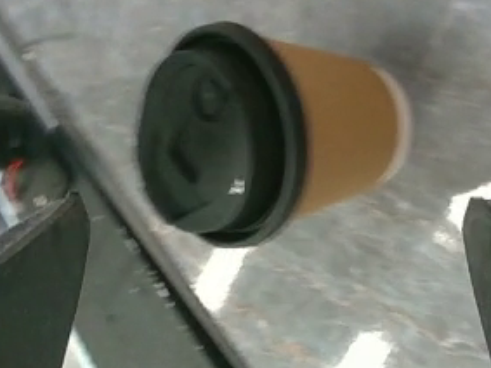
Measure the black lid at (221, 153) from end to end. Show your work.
Real size ≈ 8.6 cm
Endpoints: (221, 25), (221, 243)
Size in pixels = 243 - 25 = 218 px
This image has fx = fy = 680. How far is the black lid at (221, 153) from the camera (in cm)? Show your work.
Depth = focal length · real size / size in pixels = 680 · 8.6 / 218 = 26.8 cm
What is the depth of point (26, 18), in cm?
58.6
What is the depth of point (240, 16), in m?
0.396
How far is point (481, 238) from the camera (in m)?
0.140
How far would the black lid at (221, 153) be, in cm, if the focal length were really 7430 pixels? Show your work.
Depth = focal length · real size / size in pixels = 7430 · 8.6 / 218 = 293.1 cm
